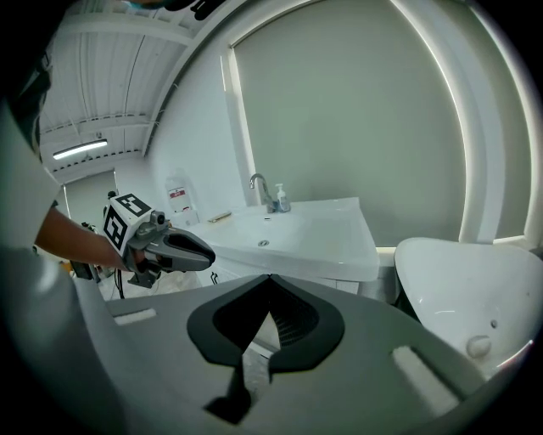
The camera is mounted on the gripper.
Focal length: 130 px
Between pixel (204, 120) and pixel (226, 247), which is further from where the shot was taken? pixel (204, 120)
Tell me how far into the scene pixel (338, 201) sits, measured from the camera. approx. 65.6 centimeters
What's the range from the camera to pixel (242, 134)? approx. 95.6 centimeters
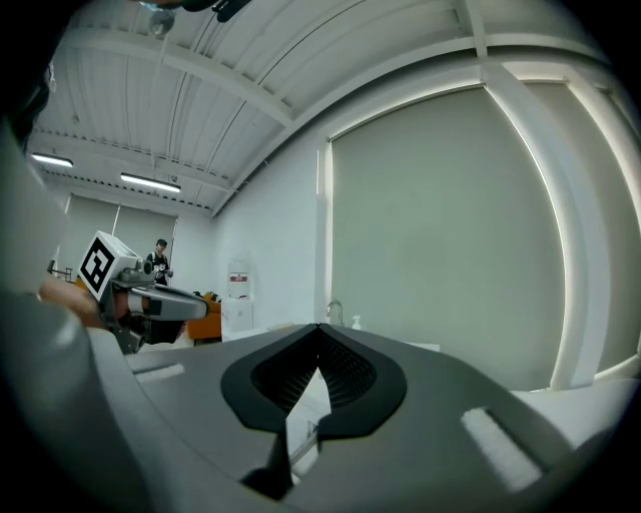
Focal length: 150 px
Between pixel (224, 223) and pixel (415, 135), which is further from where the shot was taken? pixel (224, 223)
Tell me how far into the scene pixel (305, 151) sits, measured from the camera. approx. 137.2 centimeters
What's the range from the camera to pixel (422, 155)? approx. 81.6 centimeters
